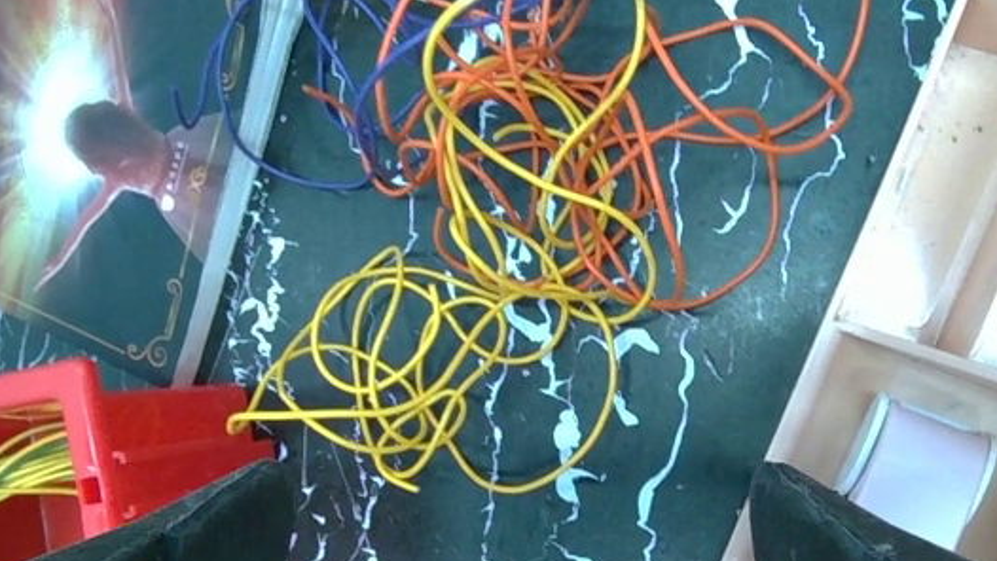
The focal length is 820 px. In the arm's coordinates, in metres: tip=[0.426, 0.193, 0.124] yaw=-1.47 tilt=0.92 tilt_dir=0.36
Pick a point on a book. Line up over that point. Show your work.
Book: pixel (2, 156)
Going straight down, the gripper lands at: (640, 442)
Gap right in the picture ≈ -0.239 m
Gap up in the picture ≈ 0.105 m
Picture right, in the arm's axes = (cos(yaw), sin(yaw)) = (cos(-1.47), sin(-1.47)) = (0.101, -0.995)
Picture up, in the arm's axes = (-sin(yaw), cos(yaw)) = (0.995, 0.101)
Move = gap right · picture right + gap up · picture up = -0.239 · (0.101, -0.995) + 0.105 · (0.995, 0.101) = (0.080, 0.248) m
Target = tip + move = (0.426, 0.193) + (0.080, 0.248) = (0.506, 0.441) m
Distance to move = √(0.080² + 0.248²) = 0.261 m
Lined up to begin with (within 0.02 m)? 0.261 ≥ 0.02, so no
